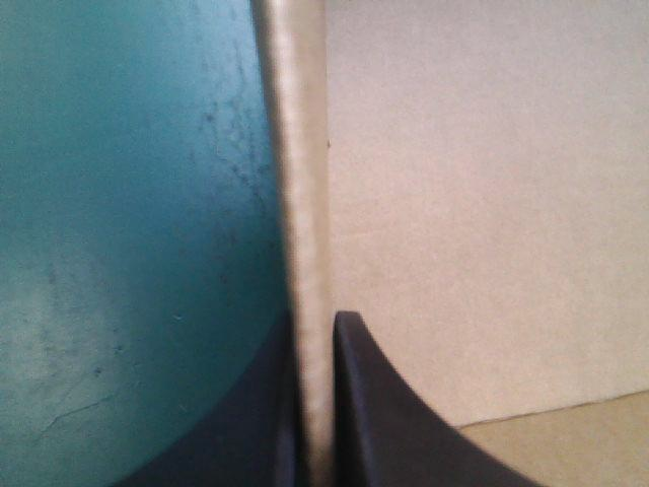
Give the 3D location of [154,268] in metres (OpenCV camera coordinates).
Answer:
(-0.078, 0.024, 0.238)

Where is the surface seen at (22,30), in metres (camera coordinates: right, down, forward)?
(-0.137, -0.086, 0.233)

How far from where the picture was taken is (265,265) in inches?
9.57

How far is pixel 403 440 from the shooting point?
6.9 cm

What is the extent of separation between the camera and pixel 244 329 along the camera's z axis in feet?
0.80

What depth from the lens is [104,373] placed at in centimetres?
23.6

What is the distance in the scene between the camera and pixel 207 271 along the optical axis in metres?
0.24

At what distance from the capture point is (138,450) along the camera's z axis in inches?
9.36

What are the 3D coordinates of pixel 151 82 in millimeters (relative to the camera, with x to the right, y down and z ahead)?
(-80, -64, 239)

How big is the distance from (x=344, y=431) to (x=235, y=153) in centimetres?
17.3

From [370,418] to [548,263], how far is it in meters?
0.21

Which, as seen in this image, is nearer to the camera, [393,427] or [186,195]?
[393,427]

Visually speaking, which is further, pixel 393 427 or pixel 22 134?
pixel 22 134

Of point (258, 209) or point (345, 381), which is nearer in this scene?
point (345, 381)

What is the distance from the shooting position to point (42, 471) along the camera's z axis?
0.765ft

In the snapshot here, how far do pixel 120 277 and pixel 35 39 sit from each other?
0.12 metres

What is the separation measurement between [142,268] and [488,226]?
168 mm

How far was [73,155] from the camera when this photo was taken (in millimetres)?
235

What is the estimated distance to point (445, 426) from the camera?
0.07m

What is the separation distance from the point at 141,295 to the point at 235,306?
4.4 centimetres

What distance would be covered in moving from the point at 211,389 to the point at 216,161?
0.358ft
